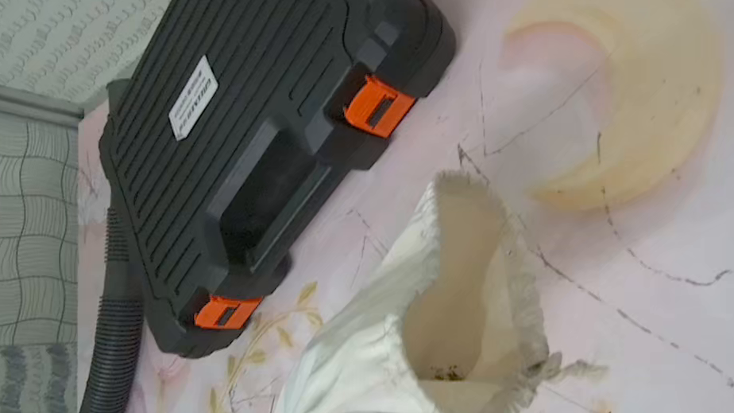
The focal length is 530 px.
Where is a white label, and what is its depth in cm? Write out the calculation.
Pixel: (201, 86)
Opposite edges: (173, 132), (211, 69)
Span in pixels = sqrt((211 - 173)^2 + (132 - 69)^2) = 74 px
Real span ≈ 6.8 cm
Depth = focal length * real span / span in pixels = 530 * 6.8 / 74 = 48.7 cm
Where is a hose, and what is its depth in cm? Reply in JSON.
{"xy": [116, 338], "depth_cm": 62.2}
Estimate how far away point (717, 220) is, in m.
0.291
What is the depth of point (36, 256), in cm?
79.7
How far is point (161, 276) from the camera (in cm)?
48.4
